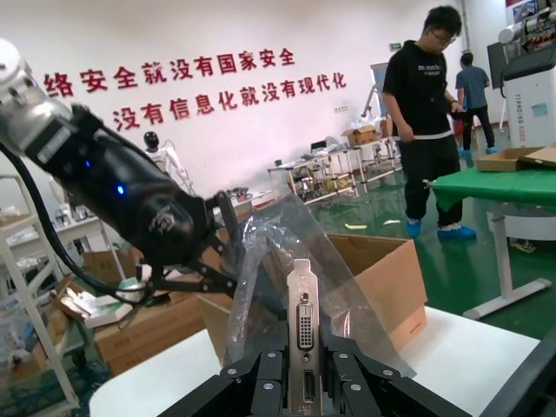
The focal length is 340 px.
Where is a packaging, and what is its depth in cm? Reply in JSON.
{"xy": [361, 135], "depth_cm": 489.8}
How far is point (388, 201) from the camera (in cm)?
423.5
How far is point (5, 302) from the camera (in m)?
1.708
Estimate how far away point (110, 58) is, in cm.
467.6
